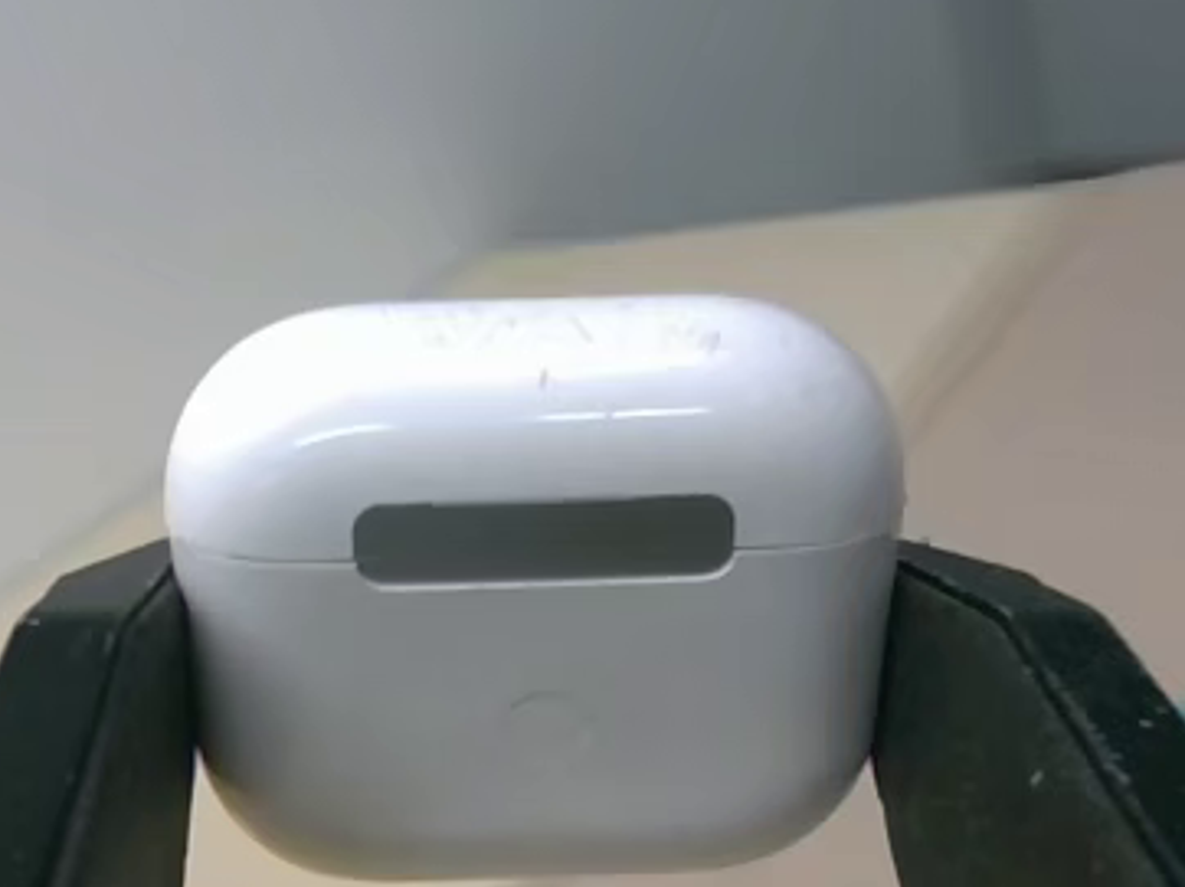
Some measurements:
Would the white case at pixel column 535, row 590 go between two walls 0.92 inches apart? no
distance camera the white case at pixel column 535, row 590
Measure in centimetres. 8.5 centimetres
